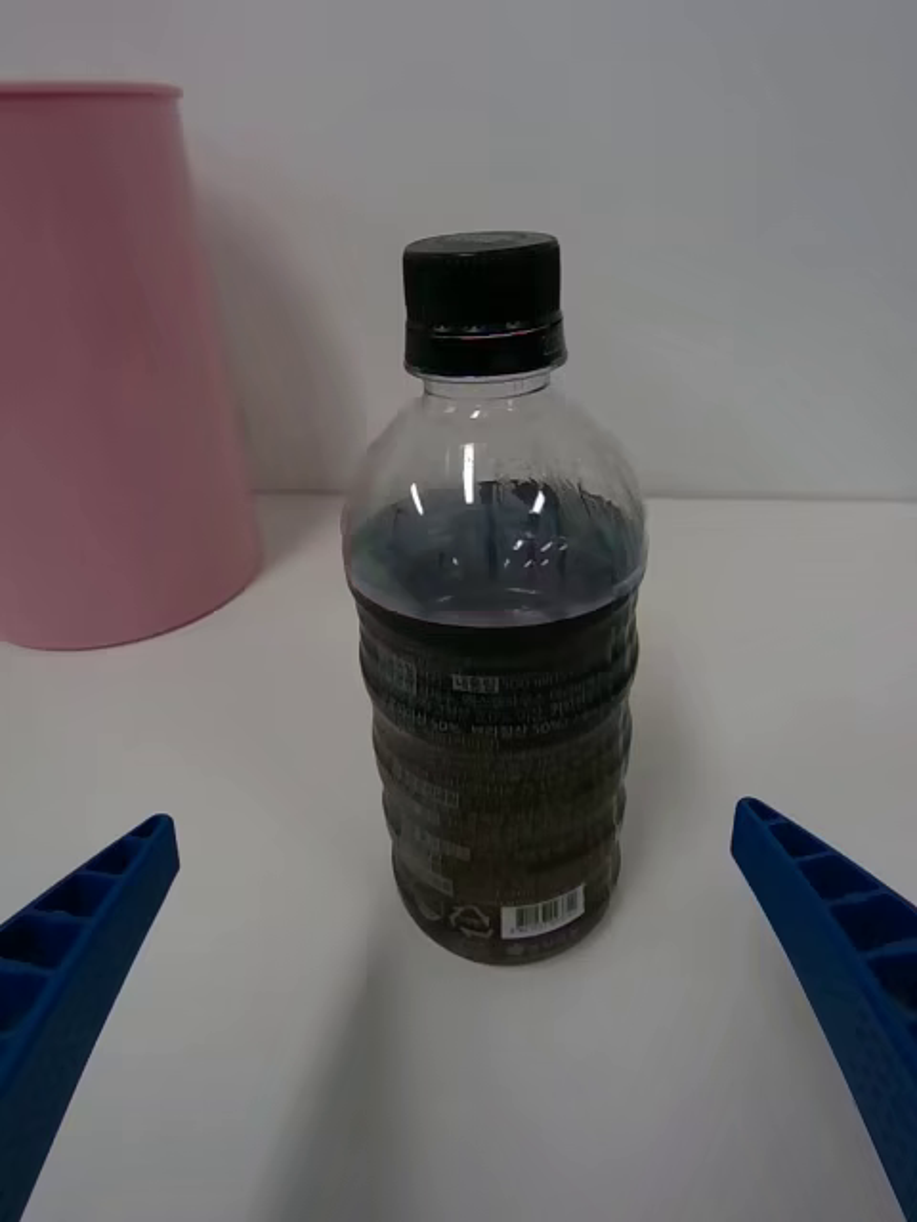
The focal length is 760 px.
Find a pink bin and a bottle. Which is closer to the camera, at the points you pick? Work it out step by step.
Pink bin: pixel (123, 472), depth ≈ 33.0 cm
Bottle: pixel (495, 566), depth ≈ 14.6 cm
Comparison: 14.6 < 33.0
Closer: bottle
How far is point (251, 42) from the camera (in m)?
0.368
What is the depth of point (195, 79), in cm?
37.9
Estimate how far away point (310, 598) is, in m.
0.393
